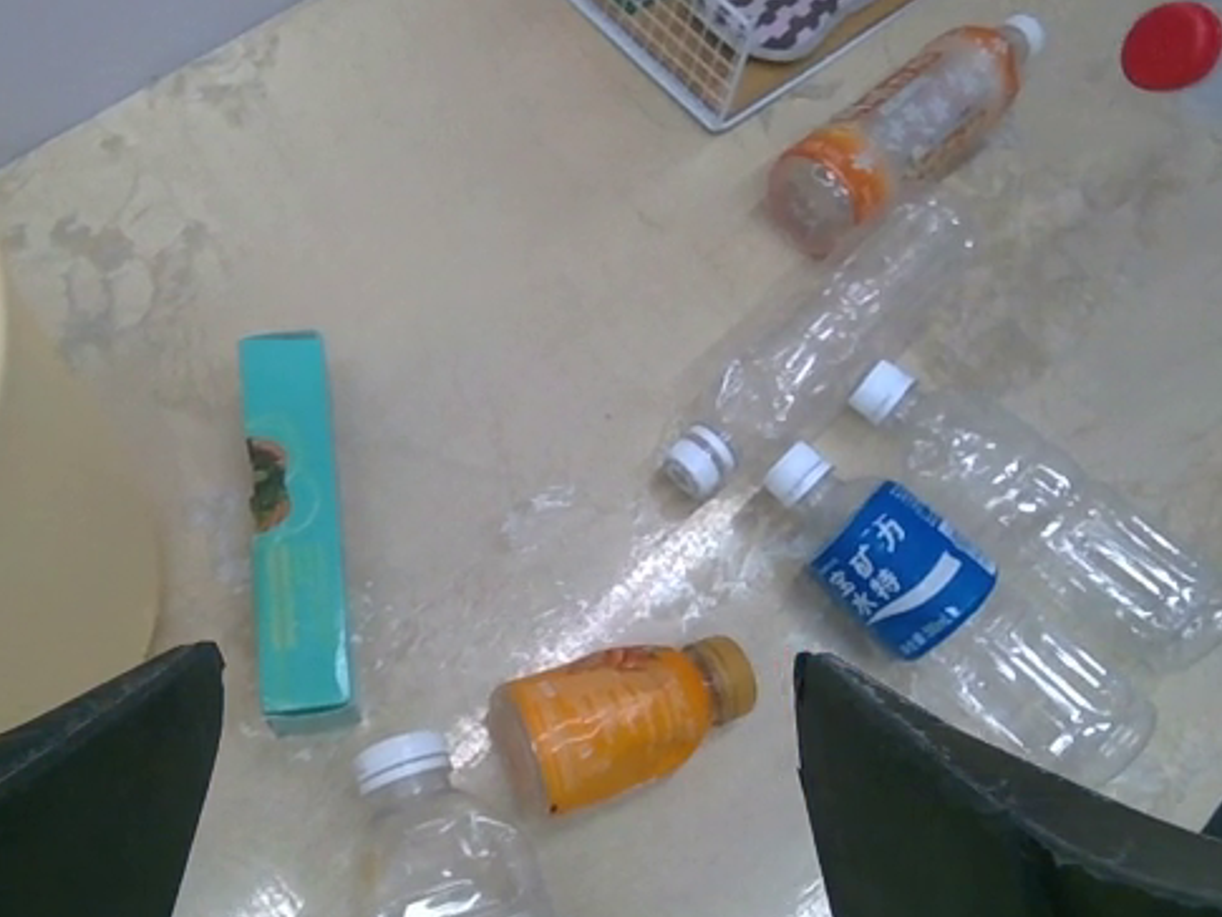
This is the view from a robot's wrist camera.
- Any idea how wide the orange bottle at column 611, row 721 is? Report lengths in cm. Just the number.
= 6.1
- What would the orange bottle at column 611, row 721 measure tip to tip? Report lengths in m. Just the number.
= 0.123
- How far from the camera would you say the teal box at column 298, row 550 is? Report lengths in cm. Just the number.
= 44.4
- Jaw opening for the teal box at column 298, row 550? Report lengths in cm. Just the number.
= 3.7
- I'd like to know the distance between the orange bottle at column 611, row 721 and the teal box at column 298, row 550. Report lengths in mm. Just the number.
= 159
